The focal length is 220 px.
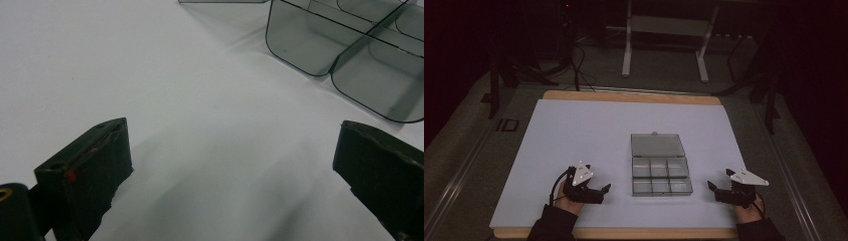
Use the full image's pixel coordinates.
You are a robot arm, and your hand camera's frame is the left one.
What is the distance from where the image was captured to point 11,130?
141 mm

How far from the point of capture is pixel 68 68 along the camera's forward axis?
0.178 metres

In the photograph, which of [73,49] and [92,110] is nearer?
[92,110]

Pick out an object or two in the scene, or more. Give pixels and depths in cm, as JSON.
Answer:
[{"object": "box", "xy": [345, 55], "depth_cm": 14.1}]

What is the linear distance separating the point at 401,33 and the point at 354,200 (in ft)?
0.603

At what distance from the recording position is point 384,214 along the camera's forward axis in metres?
0.070

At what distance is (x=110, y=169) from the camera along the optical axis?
2.90 inches

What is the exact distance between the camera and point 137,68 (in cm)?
17.8

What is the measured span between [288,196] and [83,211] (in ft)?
0.309

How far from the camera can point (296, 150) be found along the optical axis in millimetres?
131

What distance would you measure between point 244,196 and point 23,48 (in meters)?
0.231

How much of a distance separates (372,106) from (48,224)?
7.08 inches

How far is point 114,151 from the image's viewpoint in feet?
0.252

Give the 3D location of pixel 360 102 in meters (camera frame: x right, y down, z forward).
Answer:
(0.104, -0.013, 0.150)

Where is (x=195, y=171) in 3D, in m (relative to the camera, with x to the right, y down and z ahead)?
(-0.009, 0.028, 0.123)

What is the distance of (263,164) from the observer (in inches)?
4.94

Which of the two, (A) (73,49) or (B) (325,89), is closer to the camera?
(B) (325,89)

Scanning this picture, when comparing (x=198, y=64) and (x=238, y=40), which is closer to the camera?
(x=198, y=64)
